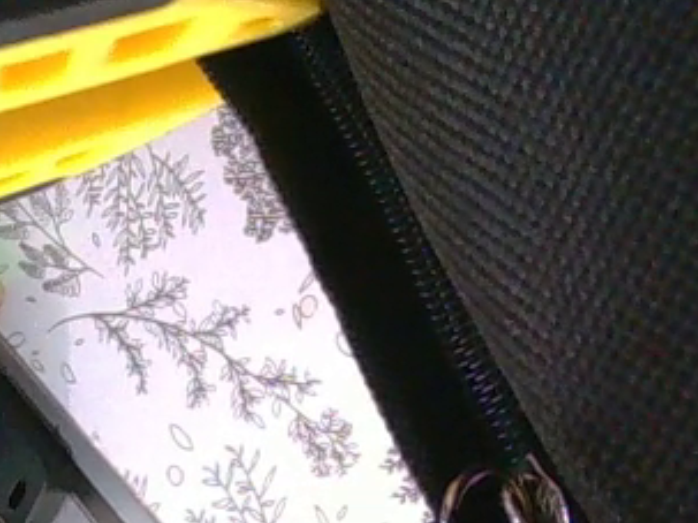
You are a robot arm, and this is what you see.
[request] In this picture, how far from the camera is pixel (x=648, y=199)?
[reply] Somewhere near 0.06 meters.
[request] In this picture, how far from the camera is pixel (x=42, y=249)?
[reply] Somewhere near 0.31 meters.
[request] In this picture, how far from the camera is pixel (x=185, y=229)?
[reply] Somewhere near 0.28 meters.
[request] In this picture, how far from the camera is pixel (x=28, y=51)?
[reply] Somewhere near 0.08 meters.
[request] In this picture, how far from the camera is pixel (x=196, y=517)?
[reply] Somewhere near 0.26 meters.
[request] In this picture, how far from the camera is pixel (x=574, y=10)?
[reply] Somewhere near 0.07 meters.
